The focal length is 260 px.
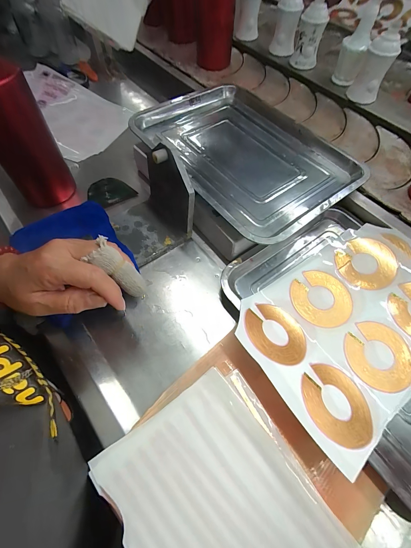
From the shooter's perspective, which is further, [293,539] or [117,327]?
[117,327]

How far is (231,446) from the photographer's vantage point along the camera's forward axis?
0.273 meters

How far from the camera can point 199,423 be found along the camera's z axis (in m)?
0.280

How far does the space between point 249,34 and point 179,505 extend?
3.275 ft

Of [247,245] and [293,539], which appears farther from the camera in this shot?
[247,245]

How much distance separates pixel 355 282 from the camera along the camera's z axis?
0.381m

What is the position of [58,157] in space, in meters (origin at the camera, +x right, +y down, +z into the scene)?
(-0.222, -0.175, 0.391)

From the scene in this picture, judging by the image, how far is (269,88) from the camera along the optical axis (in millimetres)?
598

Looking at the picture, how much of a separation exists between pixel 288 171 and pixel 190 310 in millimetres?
282

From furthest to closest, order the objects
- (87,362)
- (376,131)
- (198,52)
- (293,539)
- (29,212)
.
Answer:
(198,52), (376,131), (29,212), (87,362), (293,539)

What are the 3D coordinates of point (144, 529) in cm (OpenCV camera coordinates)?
(-5.4, 22.7, 23.5)

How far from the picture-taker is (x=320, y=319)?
13.74 inches

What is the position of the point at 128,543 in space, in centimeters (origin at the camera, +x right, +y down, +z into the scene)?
(-6.6, 23.3, 22.8)

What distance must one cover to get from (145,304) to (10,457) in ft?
0.663

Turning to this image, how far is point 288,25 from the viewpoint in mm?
598

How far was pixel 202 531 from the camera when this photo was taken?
9.45 inches

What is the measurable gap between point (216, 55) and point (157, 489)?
2.696 ft

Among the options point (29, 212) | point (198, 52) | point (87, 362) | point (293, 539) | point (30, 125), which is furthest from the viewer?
point (198, 52)

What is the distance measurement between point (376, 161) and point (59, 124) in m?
0.629

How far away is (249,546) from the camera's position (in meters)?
0.237

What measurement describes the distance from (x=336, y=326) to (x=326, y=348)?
3.6 centimetres

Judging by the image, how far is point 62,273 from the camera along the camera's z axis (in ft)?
0.717

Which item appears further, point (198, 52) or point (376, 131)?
point (198, 52)
